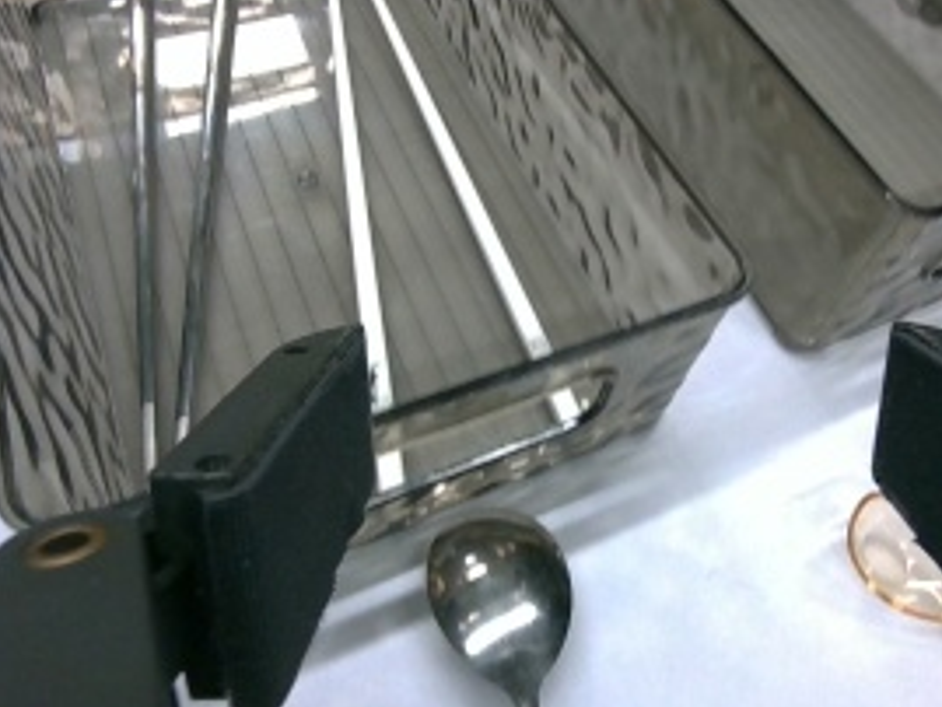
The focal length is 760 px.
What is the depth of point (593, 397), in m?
0.195
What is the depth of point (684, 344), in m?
0.183
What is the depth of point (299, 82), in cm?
29.3
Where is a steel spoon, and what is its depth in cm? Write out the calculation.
Location: (502, 589)
Edges: (439, 624), (569, 624)
Span in the image = 569 - 439 = 130 px
Physical span ≈ 3.2 cm
Depth = focal length · physical span / span in the image = 760 · 3.2 / 130 = 18.7 cm
